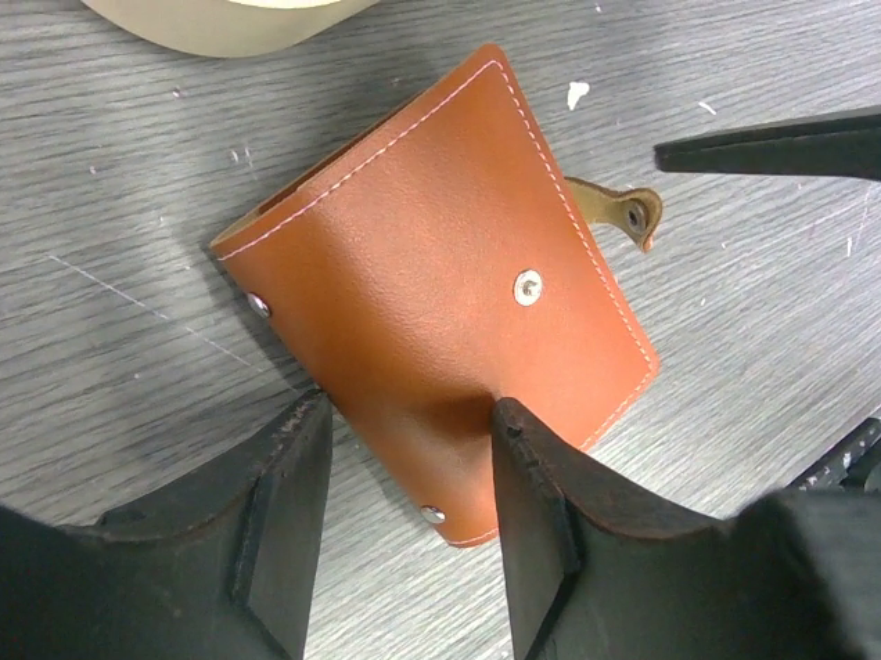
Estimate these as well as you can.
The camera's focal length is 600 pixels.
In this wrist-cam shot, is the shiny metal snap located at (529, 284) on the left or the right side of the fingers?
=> Right
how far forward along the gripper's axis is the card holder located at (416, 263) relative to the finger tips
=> About 0.5 inches
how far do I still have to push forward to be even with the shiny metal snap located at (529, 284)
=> About 0.8 inches
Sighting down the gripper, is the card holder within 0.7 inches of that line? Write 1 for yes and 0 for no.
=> 0
